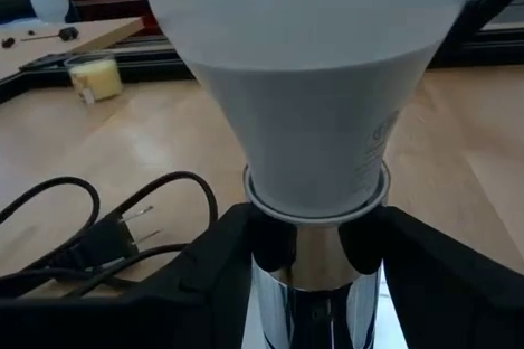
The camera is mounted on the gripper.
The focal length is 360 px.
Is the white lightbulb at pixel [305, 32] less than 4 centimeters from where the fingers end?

Nope.

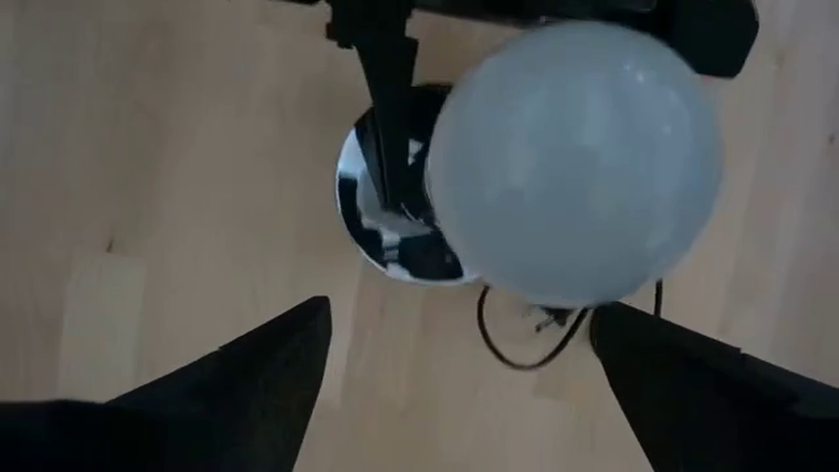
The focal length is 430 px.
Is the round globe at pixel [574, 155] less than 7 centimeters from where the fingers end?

Yep.

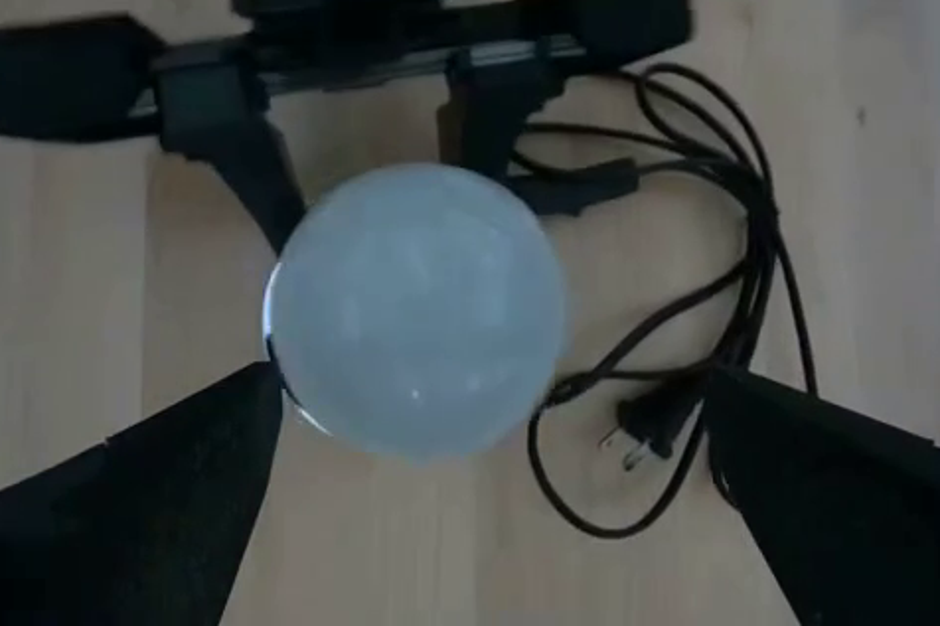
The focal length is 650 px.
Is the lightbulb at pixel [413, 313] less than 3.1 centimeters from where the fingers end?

Yep.

